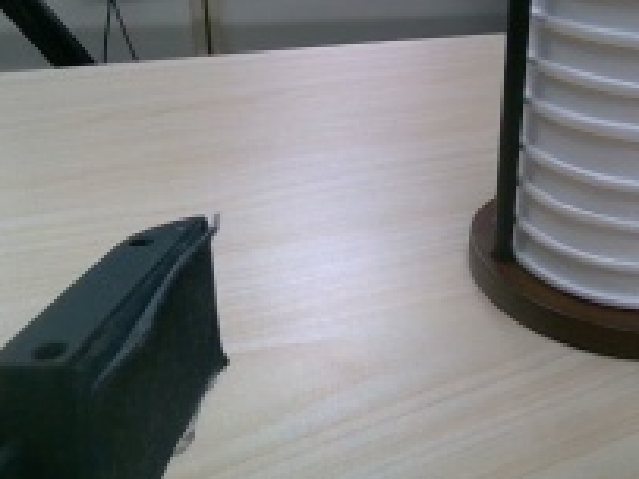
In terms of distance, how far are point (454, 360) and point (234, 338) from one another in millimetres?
68

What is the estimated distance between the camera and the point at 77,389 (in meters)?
0.067

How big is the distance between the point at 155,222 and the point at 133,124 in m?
0.117

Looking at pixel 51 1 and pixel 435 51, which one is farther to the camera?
pixel 51 1

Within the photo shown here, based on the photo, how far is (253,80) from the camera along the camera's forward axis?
454 mm

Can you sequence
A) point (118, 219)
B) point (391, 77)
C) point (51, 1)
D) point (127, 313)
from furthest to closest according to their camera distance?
1. point (51, 1)
2. point (391, 77)
3. point (118, 219)
4. point (127, 313)

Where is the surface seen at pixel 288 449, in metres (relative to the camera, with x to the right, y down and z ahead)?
(-0.007, 0.053, 0.178)

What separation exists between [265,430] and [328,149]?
0.192 meters

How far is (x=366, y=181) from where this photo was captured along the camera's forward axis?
314 mm

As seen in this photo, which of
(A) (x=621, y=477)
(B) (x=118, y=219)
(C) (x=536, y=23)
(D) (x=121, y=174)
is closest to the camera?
(A) (x=621, y=477)

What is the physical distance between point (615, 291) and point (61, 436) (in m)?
0.174

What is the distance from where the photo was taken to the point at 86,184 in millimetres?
318

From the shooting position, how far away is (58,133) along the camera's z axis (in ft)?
1.220

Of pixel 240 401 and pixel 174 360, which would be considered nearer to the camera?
pixel 174 360

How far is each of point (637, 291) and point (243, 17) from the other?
5.043 feet

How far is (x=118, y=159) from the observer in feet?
1.126

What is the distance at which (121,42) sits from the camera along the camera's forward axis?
5.099 feet

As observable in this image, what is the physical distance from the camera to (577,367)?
198mm

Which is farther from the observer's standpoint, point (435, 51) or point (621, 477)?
point (435, 51)

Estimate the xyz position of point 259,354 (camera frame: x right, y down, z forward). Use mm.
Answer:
(-17, 34, 211)

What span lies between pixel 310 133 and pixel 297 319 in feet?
0.538

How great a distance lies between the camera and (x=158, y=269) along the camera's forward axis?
87 millimetres

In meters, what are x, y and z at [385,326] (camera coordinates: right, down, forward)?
(0.022, 0.028, 0.220)
